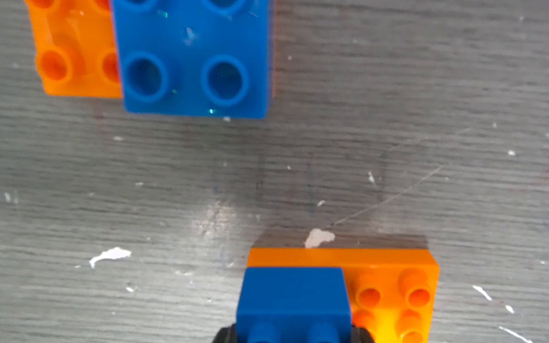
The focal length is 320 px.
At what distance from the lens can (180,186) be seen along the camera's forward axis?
109 mm

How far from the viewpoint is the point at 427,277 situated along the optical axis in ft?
0.325

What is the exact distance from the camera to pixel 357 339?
0.274 feet

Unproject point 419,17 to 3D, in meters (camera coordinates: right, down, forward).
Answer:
(0.041, -0.040, 0.084)

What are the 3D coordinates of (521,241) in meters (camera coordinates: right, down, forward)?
(0.085, 0.022, 0.102)

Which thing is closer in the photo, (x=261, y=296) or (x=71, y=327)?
(x=261, y=296)

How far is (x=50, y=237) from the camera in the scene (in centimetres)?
12.2

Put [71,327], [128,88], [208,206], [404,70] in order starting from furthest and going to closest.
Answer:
[71,327]
[208,206]
[404,70]
[128,88]

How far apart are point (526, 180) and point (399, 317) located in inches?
2.30

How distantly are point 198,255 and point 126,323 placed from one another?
42 millimetres

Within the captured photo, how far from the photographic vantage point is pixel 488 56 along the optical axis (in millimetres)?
85

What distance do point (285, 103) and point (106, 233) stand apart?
76 millimetres

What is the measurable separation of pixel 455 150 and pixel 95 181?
0.117 meters

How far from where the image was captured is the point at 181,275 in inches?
4.77

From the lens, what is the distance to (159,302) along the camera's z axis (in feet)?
0.414

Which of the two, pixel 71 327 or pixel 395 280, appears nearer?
pixel 395 280

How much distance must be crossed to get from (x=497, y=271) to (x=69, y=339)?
16.5 centimetres

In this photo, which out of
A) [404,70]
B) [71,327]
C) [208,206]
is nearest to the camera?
[404,70]

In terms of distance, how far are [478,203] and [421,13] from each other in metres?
0.060

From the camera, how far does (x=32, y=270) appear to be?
0.127m

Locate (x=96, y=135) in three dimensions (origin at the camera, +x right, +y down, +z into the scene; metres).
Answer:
(-0.055, -0.011, 0.107)

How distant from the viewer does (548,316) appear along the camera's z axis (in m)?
0.111

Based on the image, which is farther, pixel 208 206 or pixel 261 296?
pixel 208 206
